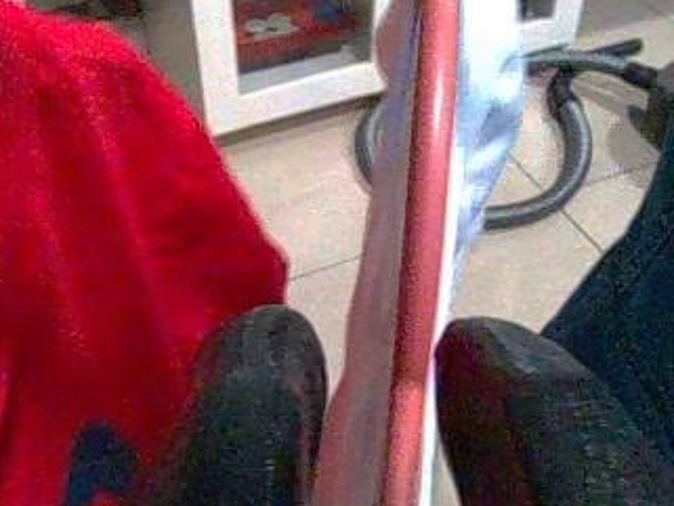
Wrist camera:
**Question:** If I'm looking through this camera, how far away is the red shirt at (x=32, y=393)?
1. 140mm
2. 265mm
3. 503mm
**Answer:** 2. 265mm

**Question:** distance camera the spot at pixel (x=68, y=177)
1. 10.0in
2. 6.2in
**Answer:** 1. 10.0in

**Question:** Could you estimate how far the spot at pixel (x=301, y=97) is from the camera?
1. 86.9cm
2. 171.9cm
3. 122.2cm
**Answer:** 3. 122.2cm

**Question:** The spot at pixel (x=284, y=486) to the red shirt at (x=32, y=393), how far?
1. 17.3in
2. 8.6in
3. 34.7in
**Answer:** 2. 8.6in

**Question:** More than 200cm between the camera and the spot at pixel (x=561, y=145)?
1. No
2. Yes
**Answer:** 1. No

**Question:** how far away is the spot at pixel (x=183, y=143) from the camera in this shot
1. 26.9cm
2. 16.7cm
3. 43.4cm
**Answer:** 1. 26.9cm

